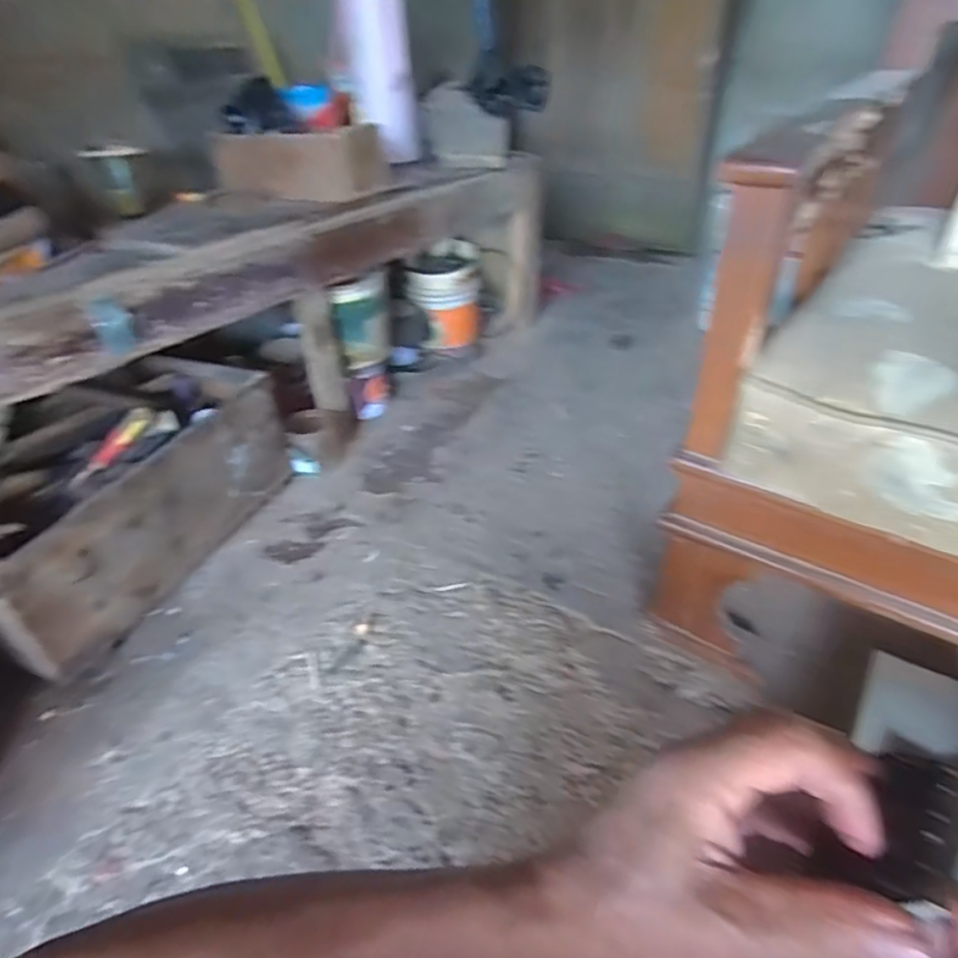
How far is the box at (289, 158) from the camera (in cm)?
104.8
